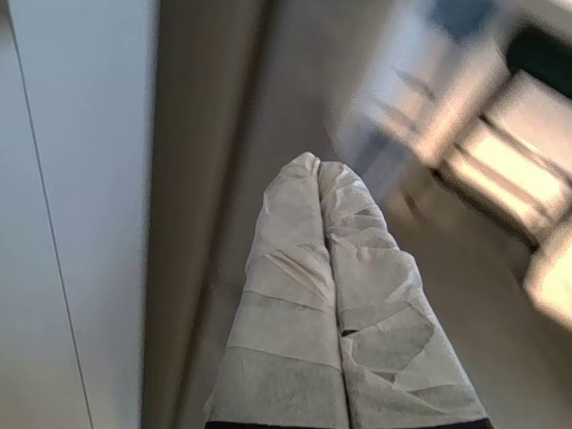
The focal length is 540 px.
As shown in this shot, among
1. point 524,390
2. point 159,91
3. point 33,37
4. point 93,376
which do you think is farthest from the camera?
point 524,390

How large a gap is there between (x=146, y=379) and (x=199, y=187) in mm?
278

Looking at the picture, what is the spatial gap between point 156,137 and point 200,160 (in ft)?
0.100

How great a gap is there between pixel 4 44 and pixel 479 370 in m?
1.341

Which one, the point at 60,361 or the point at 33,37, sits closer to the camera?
the point at 33,37

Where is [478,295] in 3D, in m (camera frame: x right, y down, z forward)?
(0.494, 0.209, 1.446)

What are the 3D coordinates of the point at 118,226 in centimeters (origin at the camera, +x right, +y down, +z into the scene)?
(-9.5, 0.6, 30.7)

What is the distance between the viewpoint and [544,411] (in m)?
1.293

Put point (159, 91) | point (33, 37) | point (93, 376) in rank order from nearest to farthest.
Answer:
1. point (33, 37)
2. point (159, 91)
3. point (93, 376)

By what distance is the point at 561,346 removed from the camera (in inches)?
55.18

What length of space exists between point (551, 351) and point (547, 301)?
0.145 meters

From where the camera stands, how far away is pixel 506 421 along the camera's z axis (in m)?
1.260

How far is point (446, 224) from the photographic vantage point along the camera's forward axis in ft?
5.150

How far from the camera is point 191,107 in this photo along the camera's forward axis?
11.47 inches

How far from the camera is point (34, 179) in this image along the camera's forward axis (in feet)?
0.723

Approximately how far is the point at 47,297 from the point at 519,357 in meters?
1.321

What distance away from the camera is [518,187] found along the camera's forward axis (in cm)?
170.6

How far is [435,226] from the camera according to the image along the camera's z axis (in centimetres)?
155.8

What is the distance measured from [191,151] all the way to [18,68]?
0.453 feet

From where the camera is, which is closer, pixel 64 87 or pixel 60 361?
pixel 64 87

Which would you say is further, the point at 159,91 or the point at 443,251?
the point at 443,251

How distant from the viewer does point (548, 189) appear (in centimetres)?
172.5

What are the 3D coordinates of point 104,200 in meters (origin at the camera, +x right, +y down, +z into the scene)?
(-0.094, -0.007, 0.280)
